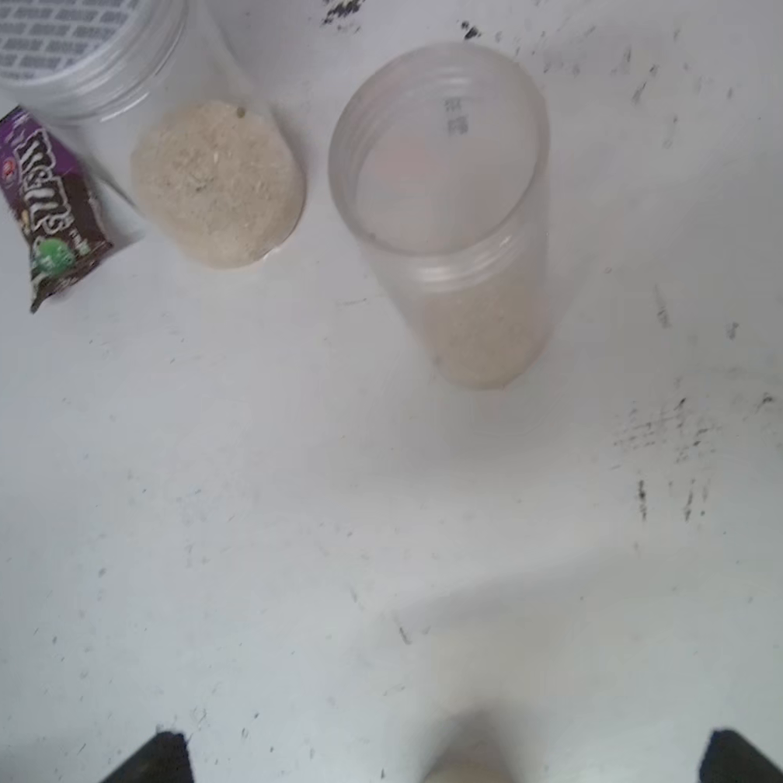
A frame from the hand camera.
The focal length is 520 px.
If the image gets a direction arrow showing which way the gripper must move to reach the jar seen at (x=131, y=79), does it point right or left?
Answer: left
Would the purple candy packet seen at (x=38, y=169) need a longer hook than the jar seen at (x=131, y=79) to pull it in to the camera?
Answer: yes
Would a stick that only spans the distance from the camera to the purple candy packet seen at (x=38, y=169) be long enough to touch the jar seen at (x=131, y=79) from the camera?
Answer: yes
